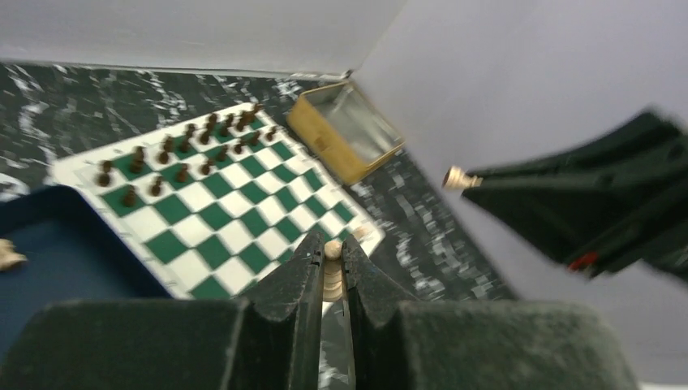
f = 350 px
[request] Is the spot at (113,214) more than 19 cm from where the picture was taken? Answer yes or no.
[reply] Yes
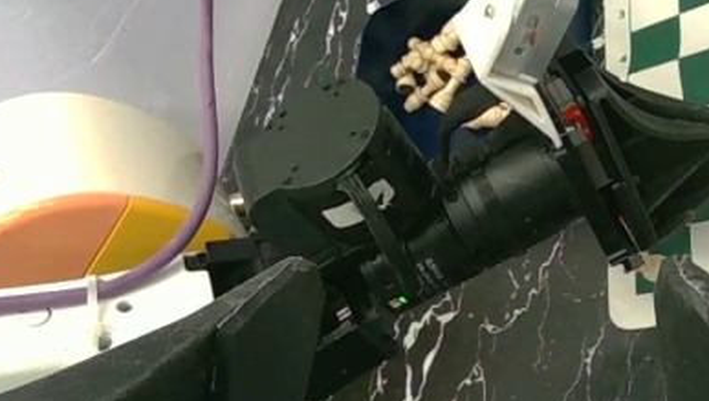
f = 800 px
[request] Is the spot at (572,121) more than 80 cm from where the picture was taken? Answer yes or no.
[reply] No
